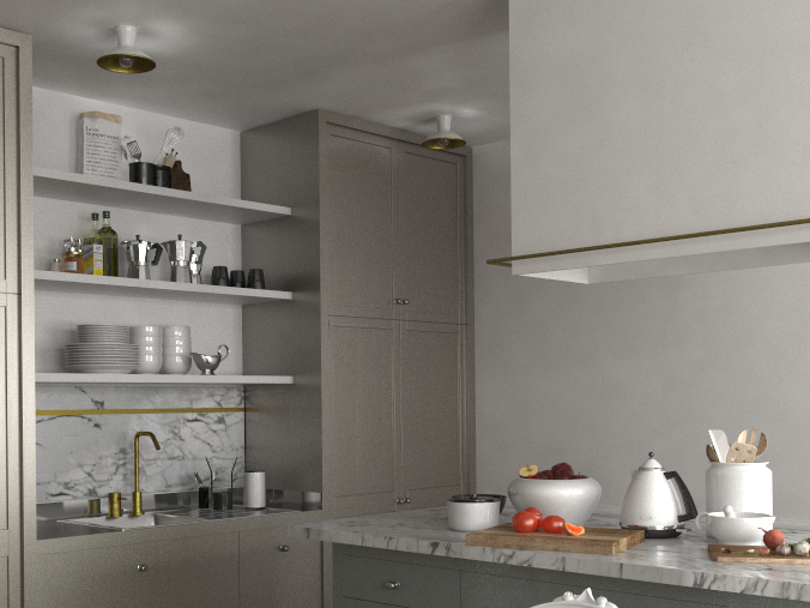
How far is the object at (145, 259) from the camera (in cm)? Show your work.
Edge pixels: (138, 235), (138, 279)
Real size ~ 17.3 cm
Size in the image = 279 - 235 = 44 px
Focal length ~ 1060 px
Distance = focal length * real size / size in the image = 1060 * 17.3 / 44 = 416.8 cm
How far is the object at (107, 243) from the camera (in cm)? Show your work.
Edge pixels: (107, 210), (109, 275)
Real size ~ 25.9 cm
Size in the image = sqrt((109 - 107)**2 + (275 - 210)**2) = 65 px
Distance = focal length * real size / size in the image = 1060 * 25.9 / 65 = 422.4 cm
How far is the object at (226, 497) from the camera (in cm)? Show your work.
Edge pixels: (196, 481), (265, 481)
Real size ~ 29.8 cm
Size in the image = 265 - 196 = 69 px
Distance = focal length * real size / size in the image = 1060 * 29.8 / 69 = 457.8 cm
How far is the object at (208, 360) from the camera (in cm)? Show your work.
Edge pixels: (193, 362), (229, 351)
Real size ~ 16.2 cm
Size in the image = sqrt((229 - 193)**2 + (362 - 351)**2) = 38 px
Distance = focal length * real size / size in the image = 1060 * 16.2 / 38 = 451.9 cm
